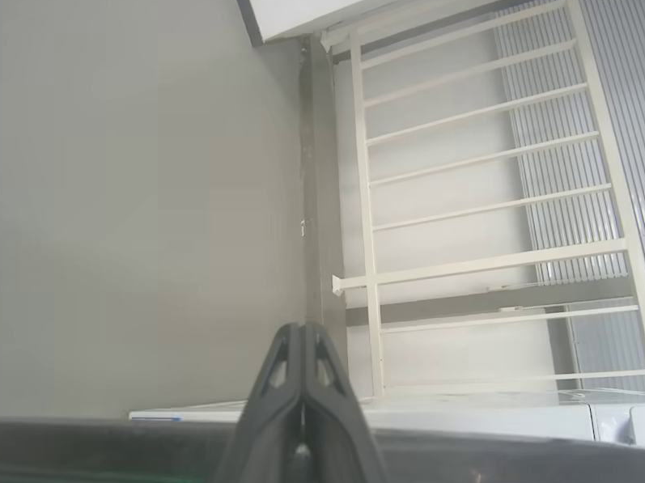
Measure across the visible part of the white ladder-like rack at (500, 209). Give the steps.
True size ≈ 65.5 cm
Edges: (362, 234), (628, 187)
Size in the image = √((628 - 362)² + (234 - 187)²) = 270 px
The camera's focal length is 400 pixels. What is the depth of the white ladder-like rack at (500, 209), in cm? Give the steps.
Distance = focal length · true size / size in the image = 400 · 65.5 / 270 = 97.0 cm
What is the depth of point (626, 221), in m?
0.93
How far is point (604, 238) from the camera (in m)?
0.97
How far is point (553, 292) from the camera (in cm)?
101.0
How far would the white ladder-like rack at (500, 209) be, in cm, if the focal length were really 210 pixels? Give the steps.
Distance = focal length · true size / size in the image = 210 · 65.5 / 270 = 50.9 cm
